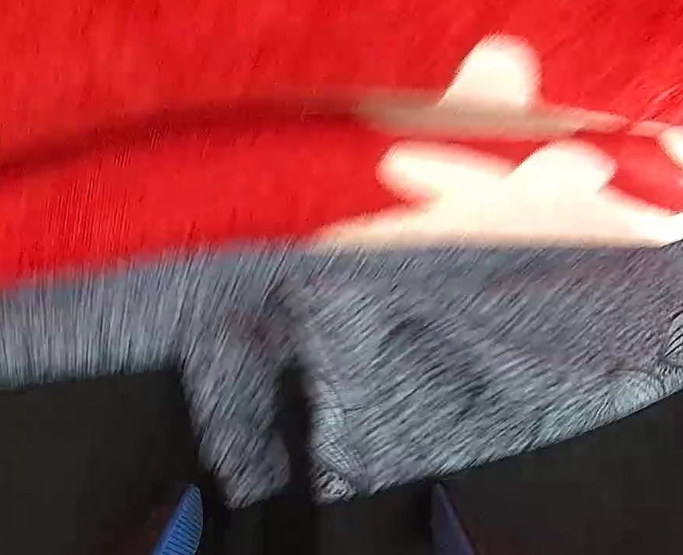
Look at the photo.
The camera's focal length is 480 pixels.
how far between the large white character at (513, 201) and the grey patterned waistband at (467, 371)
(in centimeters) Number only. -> 9.4
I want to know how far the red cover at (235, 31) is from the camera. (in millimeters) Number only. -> 139
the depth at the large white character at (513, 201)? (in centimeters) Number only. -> 20.2
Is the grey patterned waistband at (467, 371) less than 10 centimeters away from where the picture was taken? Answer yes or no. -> No.
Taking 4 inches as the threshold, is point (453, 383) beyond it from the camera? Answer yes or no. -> Yes.
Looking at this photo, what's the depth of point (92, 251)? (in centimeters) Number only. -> 16.9
